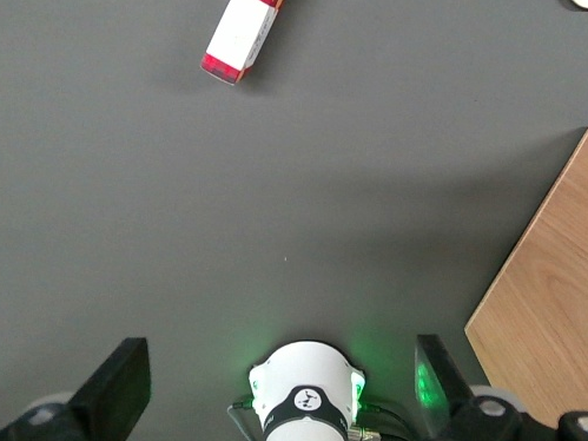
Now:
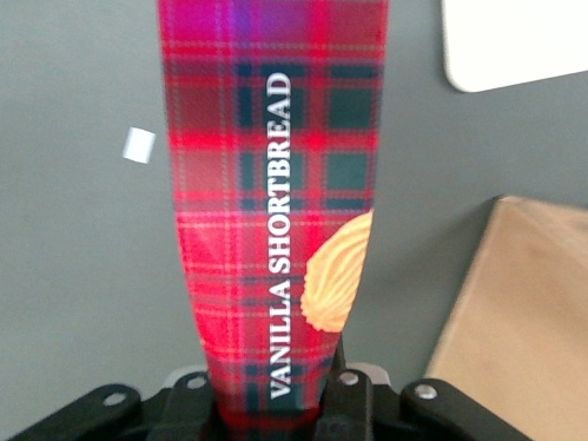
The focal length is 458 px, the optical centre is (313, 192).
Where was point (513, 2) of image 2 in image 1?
out of view
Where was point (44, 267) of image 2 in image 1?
[153, 98]
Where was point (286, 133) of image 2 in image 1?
out of view
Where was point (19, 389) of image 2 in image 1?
[96, 220]
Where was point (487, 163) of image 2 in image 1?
[583, 88]
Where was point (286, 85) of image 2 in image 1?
out of view
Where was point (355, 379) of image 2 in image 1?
on the gripper
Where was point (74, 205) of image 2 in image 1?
[197, 43]
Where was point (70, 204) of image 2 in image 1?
[193, 41]
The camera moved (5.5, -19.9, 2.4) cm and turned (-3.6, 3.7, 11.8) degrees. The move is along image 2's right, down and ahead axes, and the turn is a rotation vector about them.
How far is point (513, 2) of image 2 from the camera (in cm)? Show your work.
In image 1: out of view, so can't triangulate
Depth by eye ≈ 49.5 cm
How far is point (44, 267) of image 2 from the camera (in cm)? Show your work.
In image 1: (153, 98)
Lens distortion: small
Corrected for the turn = (153, 98) rotated by (3.6, -3.7, -11.8) degrees = (97, 104)
Shift in y = 104 - 267 = -163 px
Pixels from centre = 104 - 192 = -88 px
Depth = (focal length · move down - pixels from centre · move ahead) / shift = (458 · (-19.9) - (-88) · 2.4) / (-163) = (-9114.2 - (-211.2)) / (-163) = -8903 / (-163) = 54.6 cm
